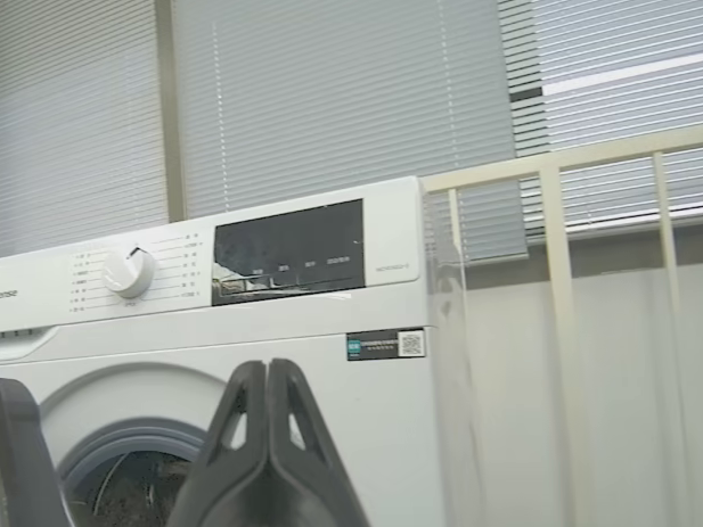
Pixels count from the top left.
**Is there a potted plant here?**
No, there's no potted plant.

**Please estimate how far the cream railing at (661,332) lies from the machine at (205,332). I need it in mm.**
935 mm

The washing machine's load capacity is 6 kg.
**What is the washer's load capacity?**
6 kg

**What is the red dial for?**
The dial isn't red; it's white, and looks like the washer's program selector.

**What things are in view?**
A white washing machine, window blinds, a pale railing, a wall and dark gripper fingers.

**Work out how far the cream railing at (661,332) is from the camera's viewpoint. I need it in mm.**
1127 mm

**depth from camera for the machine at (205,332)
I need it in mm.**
494 mm

